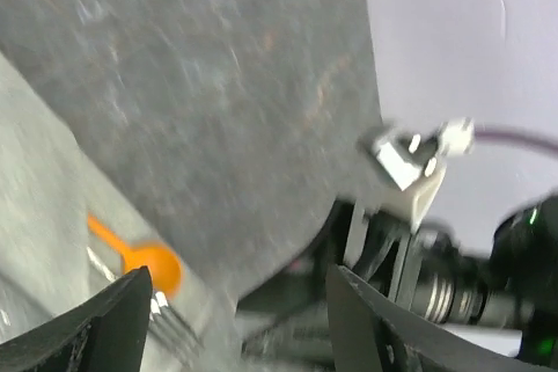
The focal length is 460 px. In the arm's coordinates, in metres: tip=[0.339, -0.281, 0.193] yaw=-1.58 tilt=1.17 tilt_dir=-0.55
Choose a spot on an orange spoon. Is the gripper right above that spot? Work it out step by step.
Orange spoon: at (155, 256)
Where the gripper would land: (15, 260)
Offset right in the image ≈ 0.099 m
Offset up in the image ≈ -0.002 m
Image right, in the arm's axes = (cos(yaw), sin(yaw)) = (cos(-1.58), sin(-1.58)) = (-0.009, -1.000)
Image up, in the arm's axes = (-sin(yaw), cos(yaw)) = (1.000, -0.009)
Move = offset right × image right + offset up × image up = 0.099 × (-0.009, -1.000) + (-0.002) × (1.000, -0.009) = (-0.003, -0.099) m
New position = tip + move = (0.339, -0.281) + (-0.003, -0.099) = (0.336, -0.380) m
Length of the move = √((-0.003)² + (-0.099)²) = 0.099 m
Lined up (within 0.02 m)? 0.099 ≥ 0.02, so no
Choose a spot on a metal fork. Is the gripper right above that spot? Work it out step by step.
Metal fork: at (170, 329)
Where the gripper would land: (15, 260)
Offset right in the image ≈ 0.118 m
Offset up in the image ≈ -0.058 m
Image right, in the arm's axes = (cos(yaw), sin(yaw)) = (cos(-1.58), sin(-1.58)) = (-0.009, -1.000)
Image up, in the arm's axes = (-sin(yaw), cos(yaw)) = (1.000, -0.009)
Move = offset right × image right + offset up × image up = 0.118 × (-0.009, -1.000) + (-0.058) × (1.000, -0.009) = (-0.059, -0.117) m
New position = tip + move = (0.339, -0.281) + (-0.059, -0.117) = (0.280, -0.398) m
Length of the move = √((-0.059)² + (-0.117)²) = 0.131 m
Lined up (within 0.02 m)? 0.131 ≥ 0.02, so no
